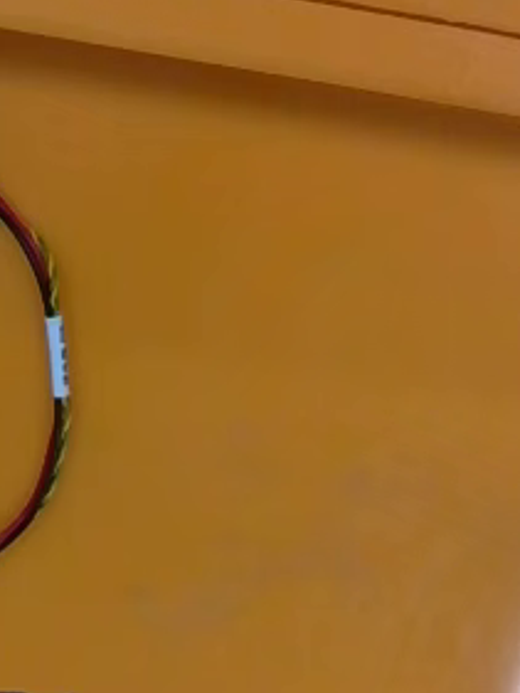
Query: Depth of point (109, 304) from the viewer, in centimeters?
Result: 27.0 cm
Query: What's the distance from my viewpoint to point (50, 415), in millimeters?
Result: 281 mm
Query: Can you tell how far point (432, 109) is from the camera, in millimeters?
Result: 253 mm
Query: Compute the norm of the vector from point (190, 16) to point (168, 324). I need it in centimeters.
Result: 10.6 cm
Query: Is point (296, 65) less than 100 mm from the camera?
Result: no
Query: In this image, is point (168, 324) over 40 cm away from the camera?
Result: no
